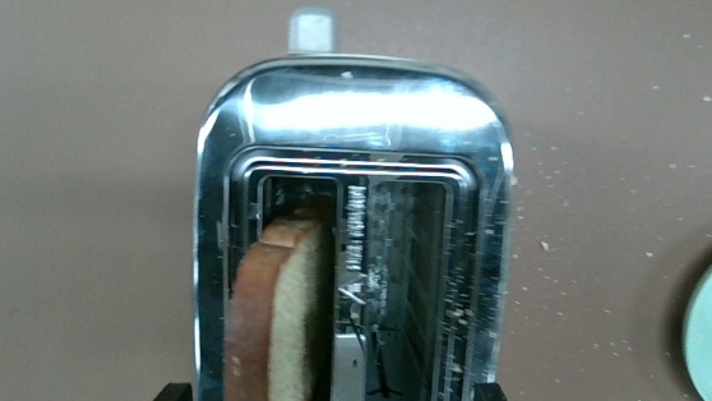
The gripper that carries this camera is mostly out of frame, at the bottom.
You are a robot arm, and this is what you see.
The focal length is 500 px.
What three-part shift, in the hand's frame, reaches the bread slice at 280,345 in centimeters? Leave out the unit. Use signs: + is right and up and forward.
-2.5, 0.2, 4.1
